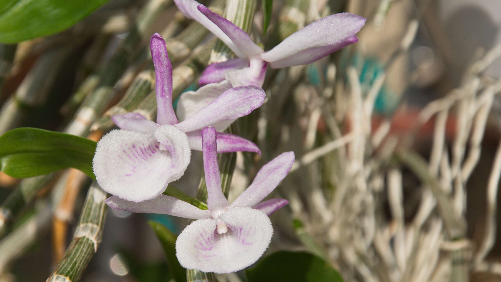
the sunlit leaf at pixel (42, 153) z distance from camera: 0.182m
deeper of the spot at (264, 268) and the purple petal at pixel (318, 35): the spot at (264, 268)
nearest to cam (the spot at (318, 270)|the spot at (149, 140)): the spot at (149, 140)
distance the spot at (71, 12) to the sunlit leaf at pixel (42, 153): 0.062m
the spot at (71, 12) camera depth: 0.221m
